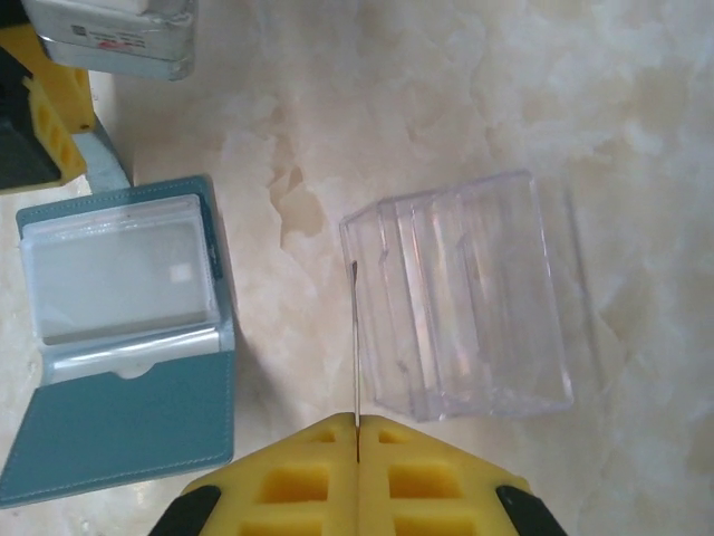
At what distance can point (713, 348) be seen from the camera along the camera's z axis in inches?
9.85

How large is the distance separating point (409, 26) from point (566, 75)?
9.5 cm

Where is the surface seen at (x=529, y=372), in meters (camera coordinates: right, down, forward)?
(0.097, 0.056, 0.246)

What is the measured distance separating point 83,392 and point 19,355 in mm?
51

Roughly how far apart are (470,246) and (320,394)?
0.385 ft

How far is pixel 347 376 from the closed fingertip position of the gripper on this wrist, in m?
0.151

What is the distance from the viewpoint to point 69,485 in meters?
0.187

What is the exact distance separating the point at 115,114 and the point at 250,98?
76 mm

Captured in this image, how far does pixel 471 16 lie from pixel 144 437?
28.3cm

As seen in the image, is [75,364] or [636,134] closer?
[75,364]

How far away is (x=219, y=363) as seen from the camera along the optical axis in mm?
224

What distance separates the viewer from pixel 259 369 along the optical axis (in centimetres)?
24.1

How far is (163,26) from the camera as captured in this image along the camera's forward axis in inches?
4.63

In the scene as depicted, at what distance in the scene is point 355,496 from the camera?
6.1 centimetres

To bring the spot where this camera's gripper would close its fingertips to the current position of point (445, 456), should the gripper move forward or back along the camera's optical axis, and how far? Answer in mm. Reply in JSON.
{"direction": "back", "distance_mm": 21}

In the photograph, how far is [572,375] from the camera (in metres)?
0.247

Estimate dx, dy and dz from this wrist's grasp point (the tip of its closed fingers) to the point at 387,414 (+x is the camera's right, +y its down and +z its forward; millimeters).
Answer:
(16, 43, 149)

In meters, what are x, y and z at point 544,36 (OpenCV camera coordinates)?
(0.110, -0.138, 0.254)

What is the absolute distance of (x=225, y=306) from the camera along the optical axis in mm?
239

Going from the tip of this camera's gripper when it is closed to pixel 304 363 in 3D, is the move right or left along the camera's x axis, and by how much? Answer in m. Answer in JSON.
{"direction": "left", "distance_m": 0.030}

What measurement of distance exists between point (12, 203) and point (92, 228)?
0.168 feet

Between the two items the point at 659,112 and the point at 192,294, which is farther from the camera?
the point at 659,112

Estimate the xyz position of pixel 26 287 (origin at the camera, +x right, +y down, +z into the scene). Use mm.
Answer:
(-175, 8, 229)

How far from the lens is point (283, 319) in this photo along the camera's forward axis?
0.243 metres
